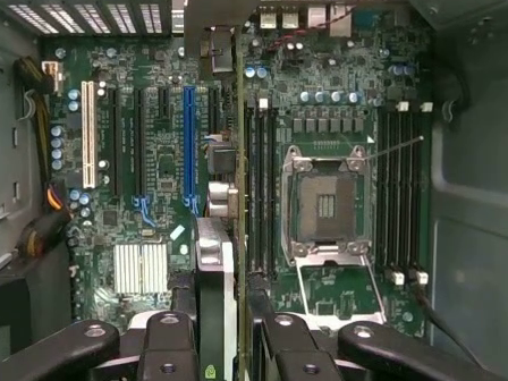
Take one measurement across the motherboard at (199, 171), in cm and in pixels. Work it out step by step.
Real size ≈ 31.6 cm
Edge pixels: (52, 171), (426, 171)
Size in the image = 426 - 52 = 374 px
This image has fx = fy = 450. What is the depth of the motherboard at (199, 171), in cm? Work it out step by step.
Distance = focal length × real size / size in the image = 450 × 31.6 / 374 = 38.0 cm
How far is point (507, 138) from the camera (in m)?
0.298
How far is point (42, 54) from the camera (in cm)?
36.6
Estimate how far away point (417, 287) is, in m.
0.369
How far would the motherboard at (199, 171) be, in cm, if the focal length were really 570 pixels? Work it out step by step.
Distance = focal length × real size / size in the image = 570 × 31.6 / 374 = 48.2 cm
